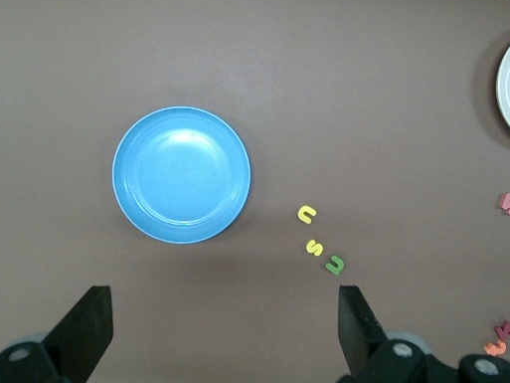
(1) Under 80 cm from my fingertips to the blue plate located at x=180, y=163?
Solution: Yep.
